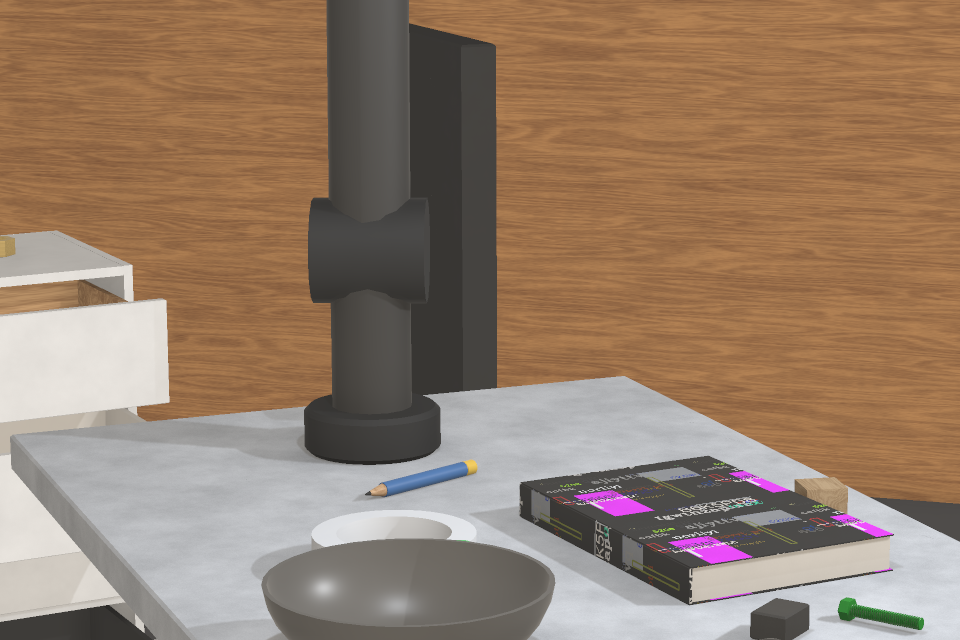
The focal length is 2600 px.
Operator: Along the viewing direction, how far away is the book seen at column 704, row 529, in metres? Digits only.
Robot: 1.71
Operator: camera to the pen seen at column 424, row 479 longer than camera to the block seen at column 779, row 620? (yes/no)
Robot: yes
Operator: the spot at pixel column 219, row 561 vs the spot at pixel column 504, row 137, which is further away
Robot: spot at pixel column 504, row 137
Operator: How far are the bolt seen at column 878, row 615 and the pen seen at column 424, row 479 from each other, in metres? Digits only.
Robot: 0.43
Operator: Depth reading at the bolt seen at column 878, row 615, in metres? Digits only.
Robot: 1.59
Operator: Judge whether the spot at pixel column 781, row 545 lies more than 4 metres away from the camera. (yes/no)
Robot: no
Operator: How much greater is the camera distance to the spot at pixel column 576, row 63 than to the spot at pixel column 879, row 581, in metres? Digits only.
Robot: 3.06
Operator: How far is the spot at pixel column 836, row 605 from me, looking through this camera, in metres? Digits only.
Robot: 1.63
